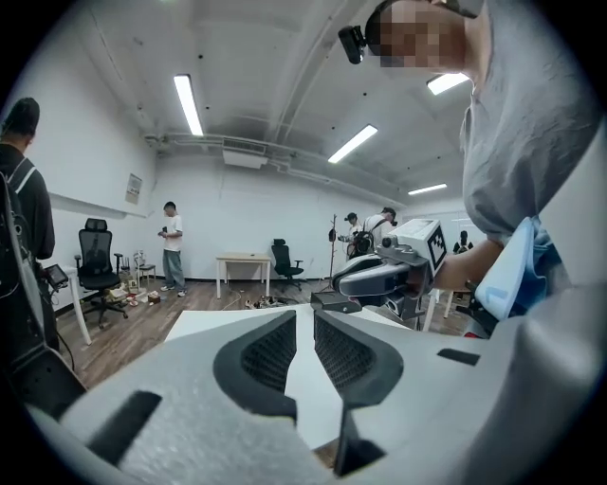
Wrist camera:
| greater camera distance (point 390,162, point 252,128) | Point 390,162. |
| greater camera distance (point 345,176, point 416,131) | Point 345,176. |
| measured depth of point 261,231 | 3.42 metres. |
| point 279,142 depth (from camera) | 3.09 metres. |
| point 299,249 z distance from camera | 3.78 metres. |
| point 261,231 to point 279,142 dist | 2.27 metres. |
| range point 252,128 to point 345,176 | 2.86 metres. |
| distance point 390,162 to point 416,131 | 1.49 metres. |
